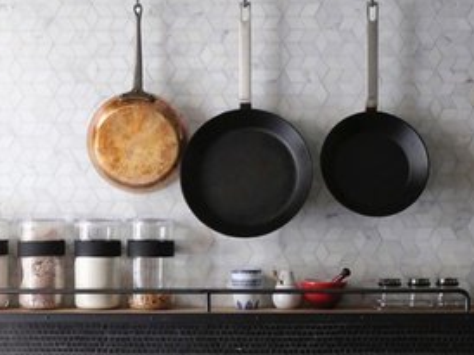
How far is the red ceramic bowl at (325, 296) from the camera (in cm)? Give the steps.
Edges: (299, 289), (344, 290)
True span ≈ 11.2 cm
Apparent span = √((344 - 299)² + (290 - 289)²) = 45 px
Focal length ≈ 1170 px
Depth = focal length · true span / apparent span = 1170 · 11.2 / 45 = 291.2 cm
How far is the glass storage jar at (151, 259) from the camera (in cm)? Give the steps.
Edges: (151, 218), (151, 310)
True span ≈ 23.6 cm
Apparent span = 310 - 218 = 92 px
Depth = focal length · true span / apparent span = 1170 · 23.6 / 92 = 300.1 cm
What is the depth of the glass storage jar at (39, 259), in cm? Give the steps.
Edges: (41, 219), (41, 309)
True span ≈ 22.9 cm
Apparent span = 309 - 219 = 90 px
Depth = focal length · true span / apparent span = 1170 · 22.9 / 90 = 297.7 cm
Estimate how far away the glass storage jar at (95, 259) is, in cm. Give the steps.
Edges: (98, 219), (98, 309)
True span ≈ 23.1 cm
Apparent span = 309 - 219 = 90 px
Depth = focal length · true span / apparent span = 1170 · 23.1 / 90 = 300.3 cm
